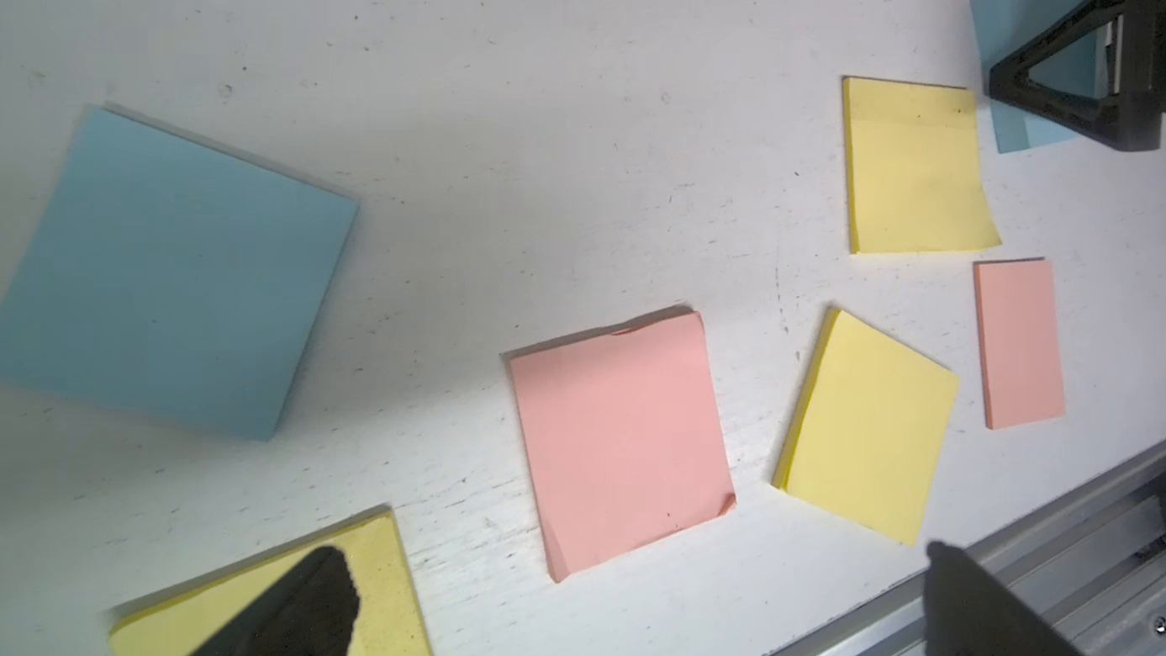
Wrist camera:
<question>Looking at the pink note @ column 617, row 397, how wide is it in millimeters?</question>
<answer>~76 mm.</answer>
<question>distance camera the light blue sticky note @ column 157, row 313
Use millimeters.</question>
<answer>~175 mm.</answer>
